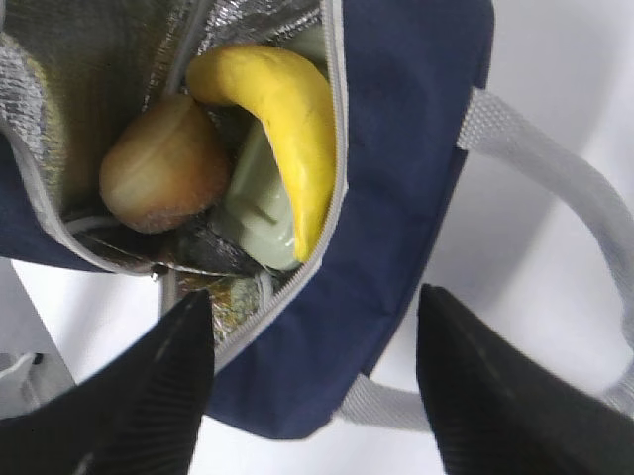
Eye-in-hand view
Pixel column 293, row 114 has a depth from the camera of 22.9 cm.
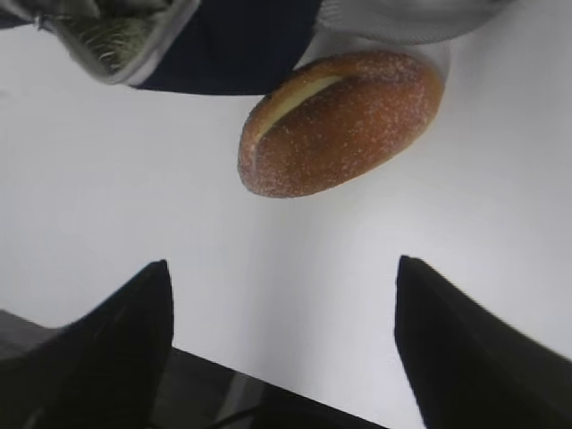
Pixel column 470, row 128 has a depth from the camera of 24.1 cm.
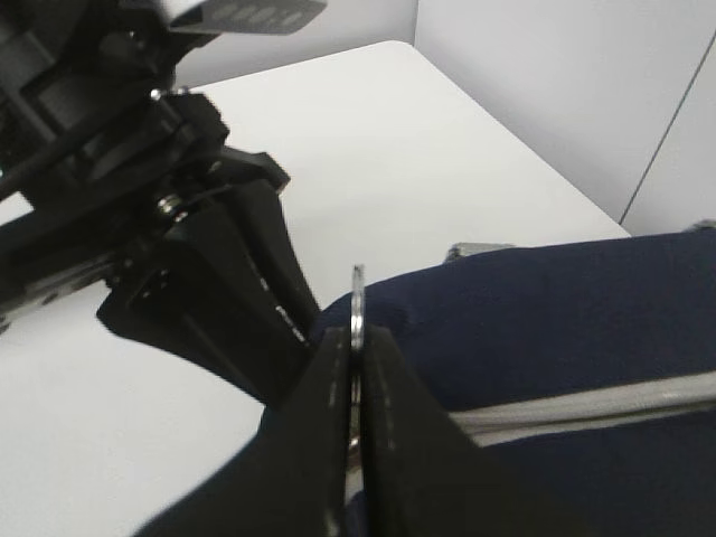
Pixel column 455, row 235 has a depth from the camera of 52.1 cm.
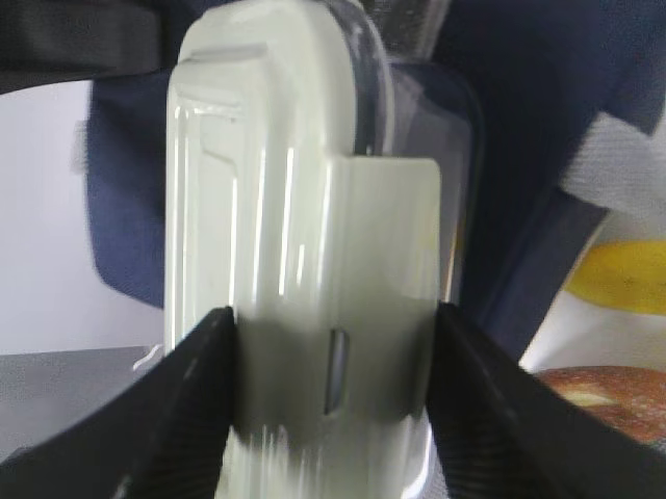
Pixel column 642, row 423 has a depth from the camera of 22.5 cm.
